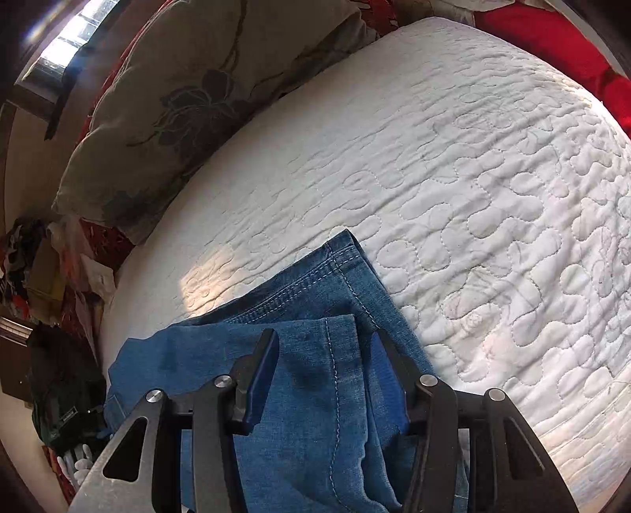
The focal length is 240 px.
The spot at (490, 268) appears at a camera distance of 10.3 centimeters.
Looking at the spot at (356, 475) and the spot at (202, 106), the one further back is the spot at (202, 106).
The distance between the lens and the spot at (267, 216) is 19.9 centimeters.
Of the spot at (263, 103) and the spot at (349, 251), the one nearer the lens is the spot at (349, 251).
